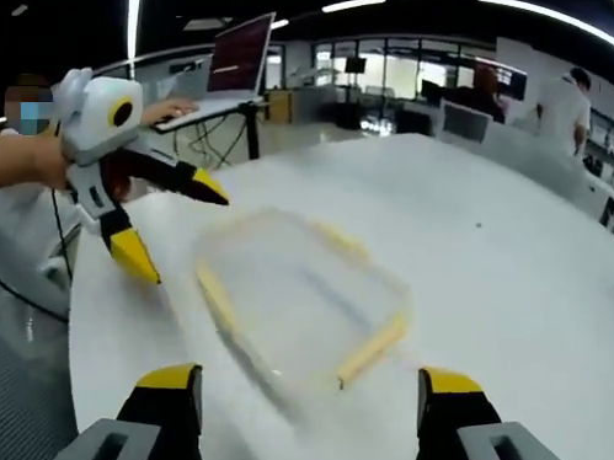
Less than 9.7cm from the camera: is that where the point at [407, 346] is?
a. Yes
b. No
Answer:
b
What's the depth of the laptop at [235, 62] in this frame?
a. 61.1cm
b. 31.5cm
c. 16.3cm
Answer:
a
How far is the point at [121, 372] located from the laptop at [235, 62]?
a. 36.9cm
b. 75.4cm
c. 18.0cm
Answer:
b
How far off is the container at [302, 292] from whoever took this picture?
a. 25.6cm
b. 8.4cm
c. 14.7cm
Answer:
a
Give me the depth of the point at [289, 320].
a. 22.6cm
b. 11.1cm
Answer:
a
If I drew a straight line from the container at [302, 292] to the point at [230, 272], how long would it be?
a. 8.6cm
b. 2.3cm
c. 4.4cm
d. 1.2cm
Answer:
a
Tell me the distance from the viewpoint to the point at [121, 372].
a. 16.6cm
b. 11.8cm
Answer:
a
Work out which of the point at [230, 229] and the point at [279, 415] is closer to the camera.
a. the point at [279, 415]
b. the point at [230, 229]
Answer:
a
